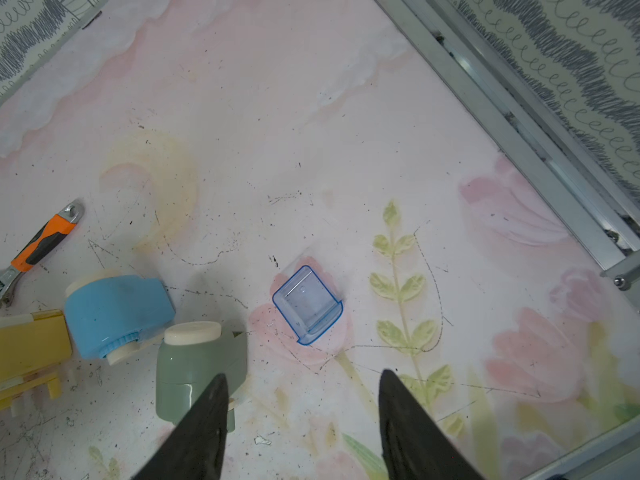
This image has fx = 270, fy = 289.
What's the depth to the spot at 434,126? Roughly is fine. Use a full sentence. Judging by eye, the spot at 434,126 is 0.29m from the camera.
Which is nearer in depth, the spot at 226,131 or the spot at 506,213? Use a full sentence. Of the spot at 226,131 and the spot at 506,213, the camera is closer to the spot at 506,213.
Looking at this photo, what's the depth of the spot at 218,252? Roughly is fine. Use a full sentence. The range from the camera to the spot at 218,252 is 0.31m.
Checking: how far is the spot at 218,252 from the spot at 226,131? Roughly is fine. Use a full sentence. The vector from the spot at 218,252 to the spot at 226,131 has a length of 0.14m.
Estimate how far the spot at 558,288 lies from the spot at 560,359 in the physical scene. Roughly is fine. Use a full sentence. The estimated distance from the spot at 558,288 to the spot at 560,359 is 0.06m.
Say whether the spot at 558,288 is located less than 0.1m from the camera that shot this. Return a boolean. false
